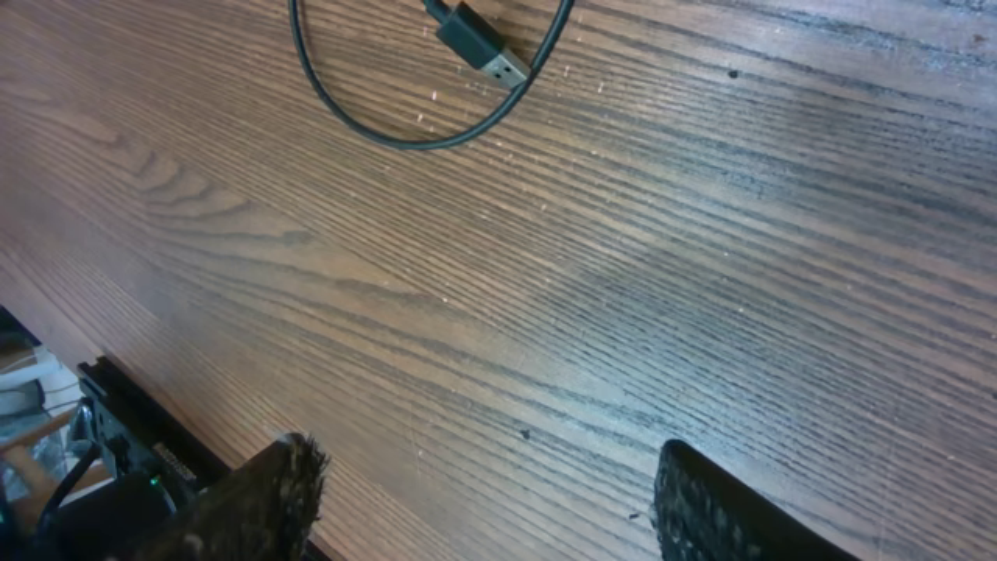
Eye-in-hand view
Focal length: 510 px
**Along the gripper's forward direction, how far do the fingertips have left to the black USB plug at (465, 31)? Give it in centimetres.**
9.8

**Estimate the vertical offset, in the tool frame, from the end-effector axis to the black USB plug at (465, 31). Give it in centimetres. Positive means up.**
7.6

